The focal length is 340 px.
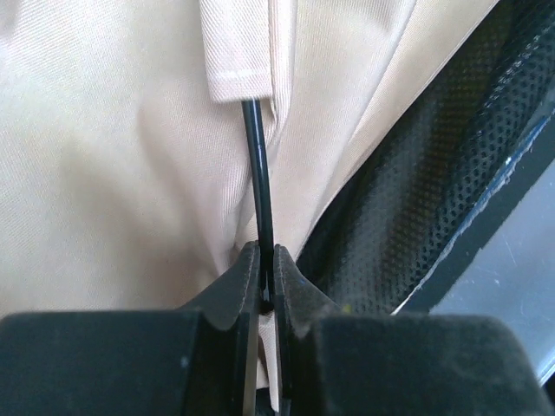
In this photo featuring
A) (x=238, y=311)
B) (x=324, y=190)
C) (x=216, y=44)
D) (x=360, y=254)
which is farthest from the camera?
(x=360, y=254)

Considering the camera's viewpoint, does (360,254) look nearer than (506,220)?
Yes

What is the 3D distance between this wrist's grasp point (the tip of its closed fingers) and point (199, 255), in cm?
6.3

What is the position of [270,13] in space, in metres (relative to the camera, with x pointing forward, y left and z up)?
(0.121, 0.000, 0.071)

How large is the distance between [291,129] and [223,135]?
0.039m

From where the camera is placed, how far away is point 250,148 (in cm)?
13.3

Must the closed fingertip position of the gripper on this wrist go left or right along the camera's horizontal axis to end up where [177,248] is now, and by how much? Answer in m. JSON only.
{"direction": "left", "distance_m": 0.053}

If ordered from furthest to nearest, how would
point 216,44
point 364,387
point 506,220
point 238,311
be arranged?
1. point 506,220
2. point 216,44
3. point 238,311
4. point 364,387

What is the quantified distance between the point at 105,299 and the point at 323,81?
176mm

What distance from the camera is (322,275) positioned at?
0.218 metres

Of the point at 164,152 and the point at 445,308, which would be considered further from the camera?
the point at 445,308

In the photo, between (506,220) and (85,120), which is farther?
(506,220)

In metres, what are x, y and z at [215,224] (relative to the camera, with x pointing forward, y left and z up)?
(0.173, 0.028, -0.007)

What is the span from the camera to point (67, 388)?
2.9 centimetres

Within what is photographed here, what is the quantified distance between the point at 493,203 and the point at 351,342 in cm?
39.0

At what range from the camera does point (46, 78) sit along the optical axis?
0.159 metres

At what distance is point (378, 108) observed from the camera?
0.677 ft

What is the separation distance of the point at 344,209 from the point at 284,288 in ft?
0.437

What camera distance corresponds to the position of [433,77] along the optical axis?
0.209 meters

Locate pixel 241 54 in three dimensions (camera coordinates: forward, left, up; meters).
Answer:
(0.123, 0.011, 0.057)

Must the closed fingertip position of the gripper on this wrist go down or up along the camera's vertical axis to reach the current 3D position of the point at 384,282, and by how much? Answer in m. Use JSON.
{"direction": "down", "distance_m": 0.028}

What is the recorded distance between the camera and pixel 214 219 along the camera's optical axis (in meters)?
0.172

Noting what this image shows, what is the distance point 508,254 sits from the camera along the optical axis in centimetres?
40.1

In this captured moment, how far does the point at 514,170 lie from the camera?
344mm

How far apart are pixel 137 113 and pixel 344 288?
0.157 meters

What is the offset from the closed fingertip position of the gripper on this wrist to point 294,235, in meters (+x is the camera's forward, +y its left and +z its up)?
(0.045, -0.015, 0.004)

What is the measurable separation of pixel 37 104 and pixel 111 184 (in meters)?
0.050
